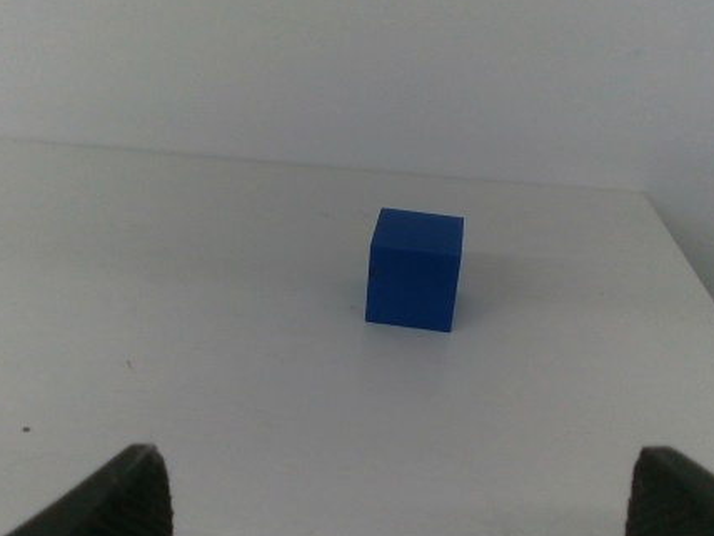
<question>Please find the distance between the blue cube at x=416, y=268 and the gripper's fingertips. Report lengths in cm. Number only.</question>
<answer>30.6</answer>
